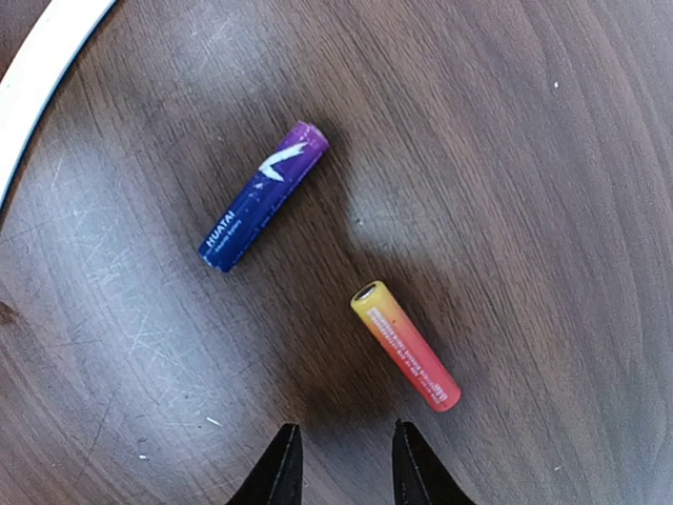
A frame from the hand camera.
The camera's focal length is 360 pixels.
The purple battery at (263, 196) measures 1.0 centimeters across.
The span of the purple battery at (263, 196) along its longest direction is 4.3 centimeters.
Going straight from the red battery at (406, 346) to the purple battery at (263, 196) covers 5.4 centimeters.
